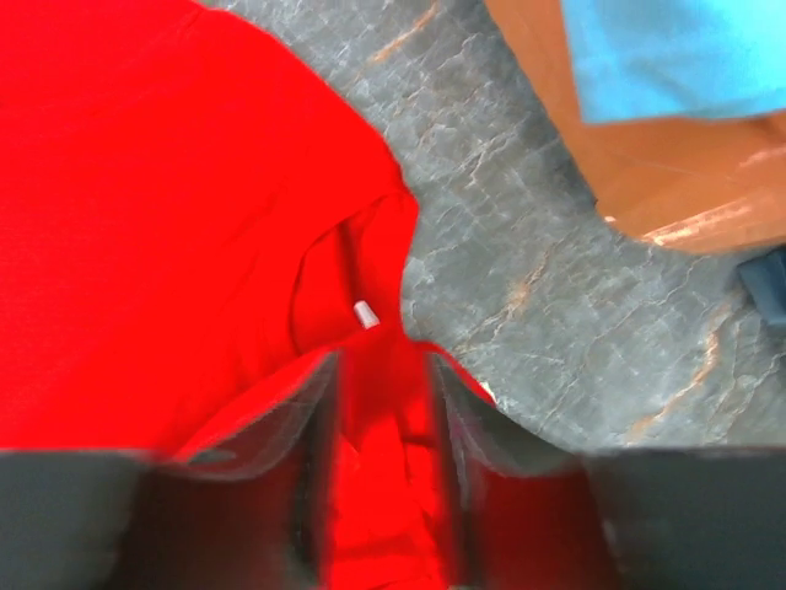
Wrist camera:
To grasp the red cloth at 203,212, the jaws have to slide left.
